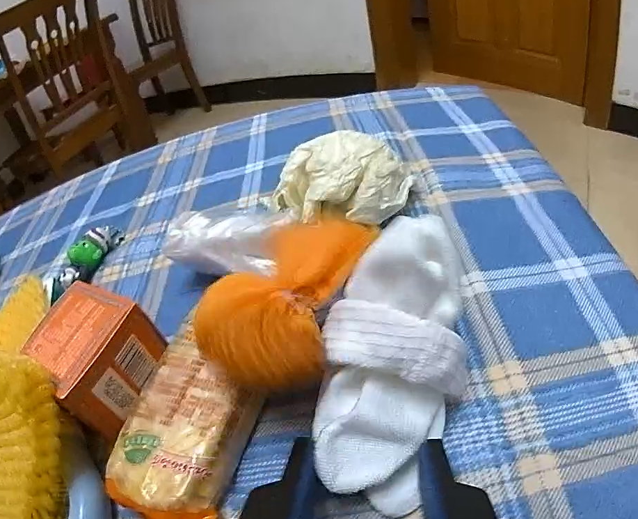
**What depth would a depth sensor at the camera report for the spot at pixel (557, 357)?**
13.4 centimeters

**In three-dimensional space, how far apart are the spot at pixel (229, 378) and the spot at pixel (412, 272)?**
6.8 centimeters

**Note to self: check how much farther the spot at pixel (229, 378) is from the camera than the spot at pixel (245, 516).**
5.7 centimeters

